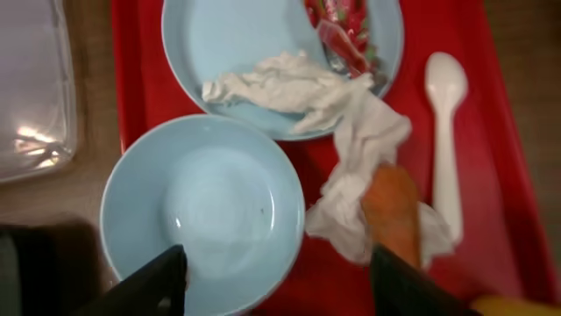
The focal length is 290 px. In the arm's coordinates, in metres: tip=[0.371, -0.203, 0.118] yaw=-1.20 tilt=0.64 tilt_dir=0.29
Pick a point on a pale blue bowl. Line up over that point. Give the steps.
Pale blue bowl: at (202, 211)
Going straight down, the gripper lands at: (269, 233)
Gap right in the image ≈ -0.050 m
Gap up in the image ≈ 0.015 m
Image right, in the arm's axes = (cos(yaw), sin(yaw)) = (cos(-1.20), sin(-1.20)) = (0.362, -0.932)
Image up, in the arm's axes = (-sin(yaw), cos(yaw)) = (0.932, 0.362)
Move = gap right × image right + gap up × image up = -0.050 × (0.362, -0.932) + 0.015 × (0.932, 0.362) = (-0.004, 0.052) m
New position = tip + move = (0.371, -0.203) + (-0.004, 0.052) = (0.367, -0.151) m
Distance to move = √((-0.004)² + 0.052²) = 0.052 m
Already lined up (within 0.02 m)? 0.052 ≥ 0.02, so no
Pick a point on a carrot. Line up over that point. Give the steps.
Carrot: at (390, 211)
Going straight down, the gripper lands at: (269, 233)
Gap right in the image ≈ 0.078 m
Gap up in the image ≈ 0.016 m
Image right, in the arm's axes = (cos(yaw), sin(yaw)) = (cos(-1.20), sin(-1.20)) = (0.362, -0.932)
Image up, in the arm's axes = (-sin(yaw), cos(yaw)) = (0.932, 0.362)
Move = gap right × image right + gap up × image up = 0.078 × (0.362, -0.932) + 0.016 × (0.932, 0.362) = (0.043, -0.067) m
New position = tip + move = (0.371, -0.203) + (0.043, -0.067) = (0.414, -0.270) m
Distance to move = √(0.043² + (-0.067)²) = 0.080 m
Already lined up (within 0.02 m)? 0.080 ≥ 0.02, so no
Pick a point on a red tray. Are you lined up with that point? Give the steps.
Red tray: at (491, 175)
Going straight down, the gripper lands at: (269, 233)
Gap right in the image ≈ 0.180 m
Gap up in the image ≈ 0.045 m
Image right, in the arm's axes = (cos(yaw), sin(yaw)) = (cos(-1.20), sin(-1.20)) = (0.362, -0.932)
Image up, in the arm's axes = (-sin(yaw), cos(yaw)) = (0.932, 0.362)
Move = gap right × image right + gap up × image up = 0.180 × (0.362, -0.932) + 0.045 × (0.932, 0.362) = (0.107, -0.151) m
New position = tip + move = (0.371, -0.203) + (0.107, -0.151) = (0.478, -0.354) m
Distance to move = √(0.107² + (-0.151)²) = 0.185 m
Lined up (within 0.02 m)? 0.185 ≥ 0.02, so no
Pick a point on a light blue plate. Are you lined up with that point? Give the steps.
Light blue plate: at (228, 44)
Going straight down, the gripper lands at: (269, 233)
Gap right in the image ≈ -0.035 m
Gap up in the image ≈ 0.150 m
Image right, in the arm's axes = (cos(yaw), sin(yaw)) = (cos(-1.20), sin(-1.20)) = (0.362, -0.932)
Image up, in the arm's axes = (-sin(yaw), cos(yaw)) = (0.932, 0.362)
Move = gap right × image right + gap up × image up = -0.035 × (0.362, -0.932) + 0.150 × (0.932, 0.362) = (0.127, 0.087) m
New position = tip + move = (0.371, -0.203) + (0.127, 0.087) = (0.498, -0.116) m
Distance to move = √(0.127² + 0.087²) = 0.154 m
Lined up (within 0.02 m)? 0.154 ≥ 0.02, so no
